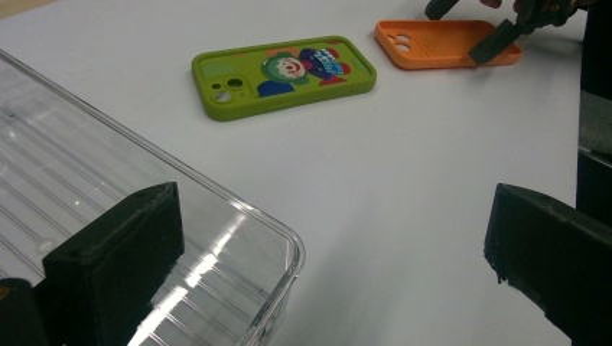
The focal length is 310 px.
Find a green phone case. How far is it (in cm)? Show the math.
Pixel: (257, 80)
Opposite edges: (197, 90), (363, 57)
Apparent size = √((363 - 197)² + (90 - 57)²) = 169 px
True size ≈ 14.9 cm
Depth = focal length · true size / apparent size = 310 · 14.9 / 169 = 27.3 cm
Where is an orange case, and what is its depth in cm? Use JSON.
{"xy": [423, 43], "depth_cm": 33.4}
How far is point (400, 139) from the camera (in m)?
0.24
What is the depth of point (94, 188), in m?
0.19
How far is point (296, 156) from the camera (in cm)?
22.1
